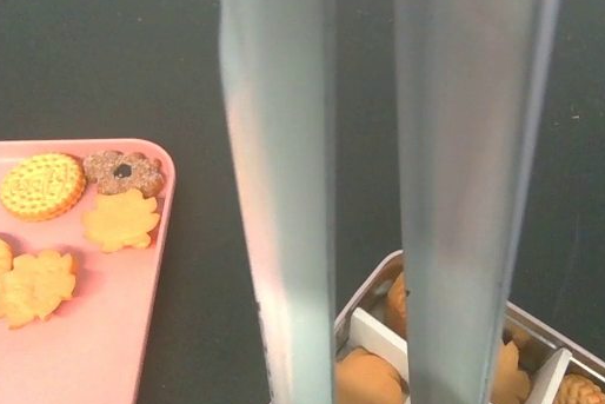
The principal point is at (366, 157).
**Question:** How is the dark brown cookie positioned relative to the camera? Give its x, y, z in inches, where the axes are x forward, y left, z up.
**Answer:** (12.5, 6.1, -0.4)

